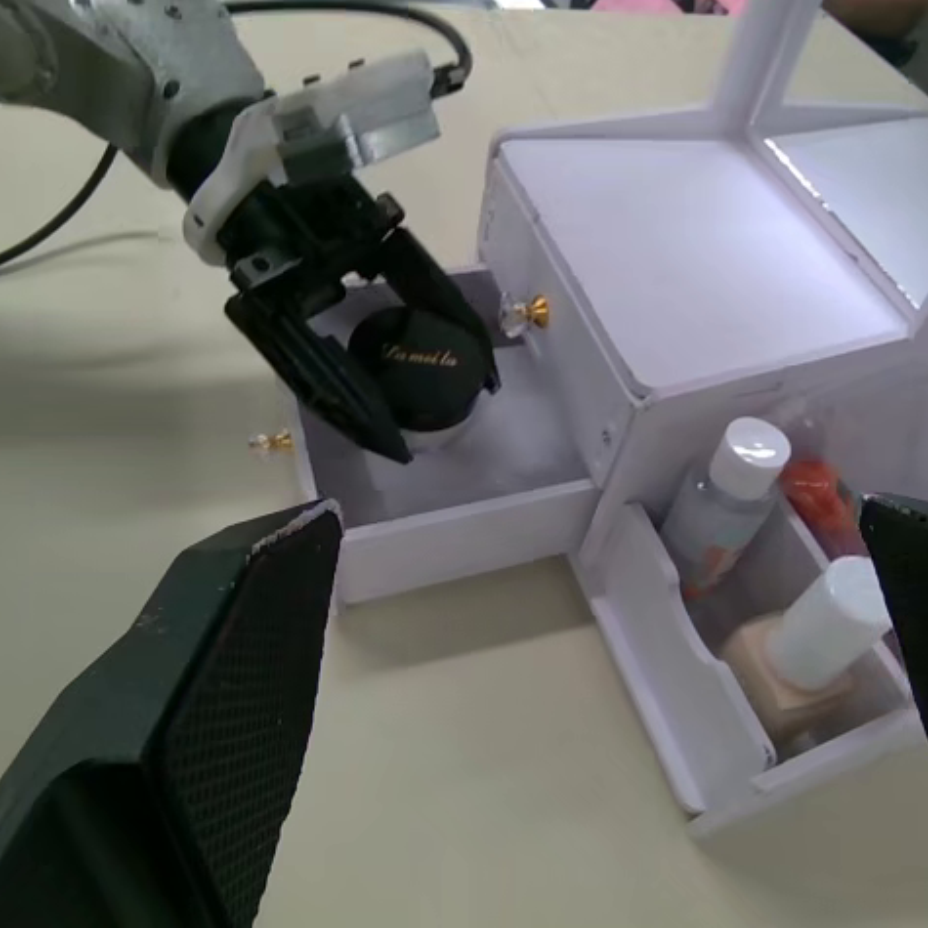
### Planning a pinch grasp on the white cap @ (x=753, y=454): how wide is it? (Unit: inches) Answer in a sentence.
My estimate is 0.8 inches.

### Range to the white cap @ (x=753, y=454)? (Unit: inches) Answer in a sentence.
It's 10.2 inches away.

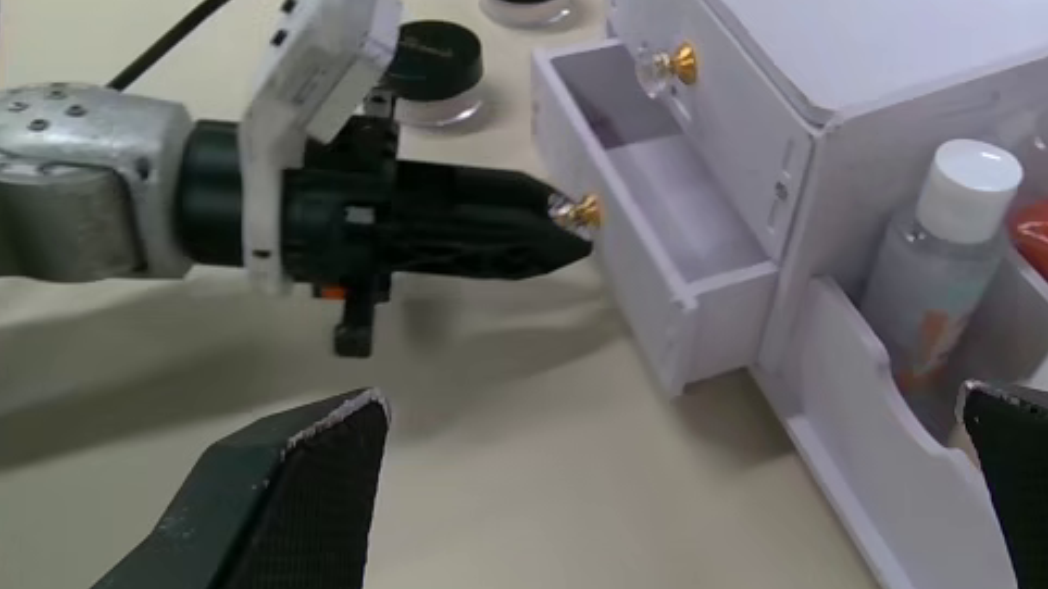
### Range to the white cap @ (x=975, y=179)? (Unit: inches) Answer in a sentence.
It's 8.8 inches away.

